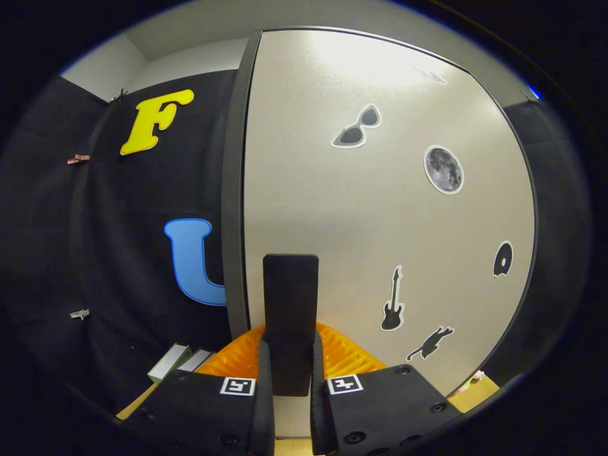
From this vantage point, how far off is the spot at <412, 151>? A rough figure will do.
=> 14 cm
Which is farther from the spot the photo was taken from, the dark vertical strip at <234, 190> or the flat black handle at <290, 297>?
=> the dark vertical strip
Estimate the camera's range to the spot at <245, 106>. A rough figure will do.
=> 14 cm
Could you check if the cabinet door at <387, 209> is closer to the camera than 6 cm? Answer yes or no.
=> no
Give the 3D distance separating the flat black handle at <290, 297> and the dark vertical strip at <234, 190>. A rough figure will do.
=> 9 cm
Estimate the distance from the camera to the spot at <390, 96>. A rough figure will do.
=> 14 cm
How far into the scene is the spot at <421, 182>, counting from the camera? A rough figure will do.
=> 14 cm
